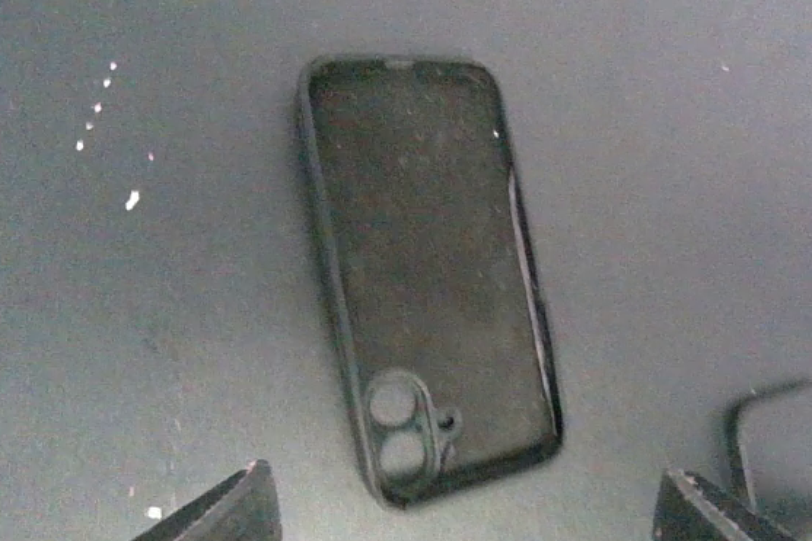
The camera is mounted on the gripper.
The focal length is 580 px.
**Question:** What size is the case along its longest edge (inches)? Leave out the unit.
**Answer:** 6.1

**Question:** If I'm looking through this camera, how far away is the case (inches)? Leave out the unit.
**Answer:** 7.9

